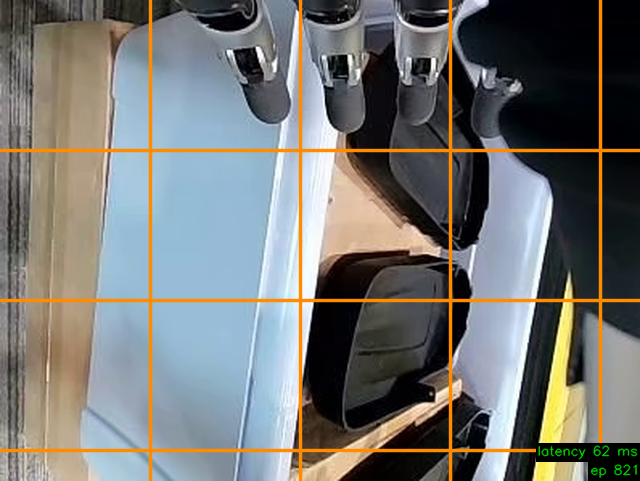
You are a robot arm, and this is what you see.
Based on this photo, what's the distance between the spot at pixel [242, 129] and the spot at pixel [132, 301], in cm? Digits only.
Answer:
19.5
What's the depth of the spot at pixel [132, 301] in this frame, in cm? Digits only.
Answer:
43.8
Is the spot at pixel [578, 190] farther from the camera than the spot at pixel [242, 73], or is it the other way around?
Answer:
spot at pixel [242, 73]
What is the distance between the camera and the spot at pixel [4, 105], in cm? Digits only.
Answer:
48.2
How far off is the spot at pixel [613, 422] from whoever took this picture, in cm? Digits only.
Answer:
6.6
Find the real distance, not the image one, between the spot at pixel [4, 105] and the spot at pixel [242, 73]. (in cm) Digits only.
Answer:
41.9
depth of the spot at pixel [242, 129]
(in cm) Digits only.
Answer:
32.8
